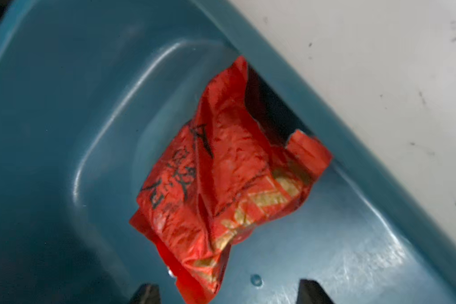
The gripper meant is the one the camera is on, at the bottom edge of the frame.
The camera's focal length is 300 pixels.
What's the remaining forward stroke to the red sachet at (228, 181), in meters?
0.026 meters

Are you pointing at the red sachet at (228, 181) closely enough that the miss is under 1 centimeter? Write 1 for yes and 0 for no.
0

